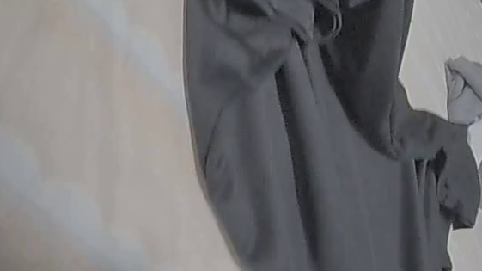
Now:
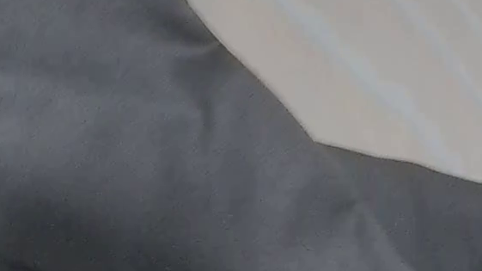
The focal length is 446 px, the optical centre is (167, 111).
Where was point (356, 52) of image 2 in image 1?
out of view
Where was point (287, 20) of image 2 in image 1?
out of view
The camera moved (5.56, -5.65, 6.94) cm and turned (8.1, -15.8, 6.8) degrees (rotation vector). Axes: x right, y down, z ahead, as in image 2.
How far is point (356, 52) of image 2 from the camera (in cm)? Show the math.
Same point in image 1: out of view, so can't triangulate
Depth by eye ≈ 20.8 cm
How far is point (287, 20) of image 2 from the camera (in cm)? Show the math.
Same point in image 1: out of view, so can't triangulate
Depth by eye ≈ 19.2 cm
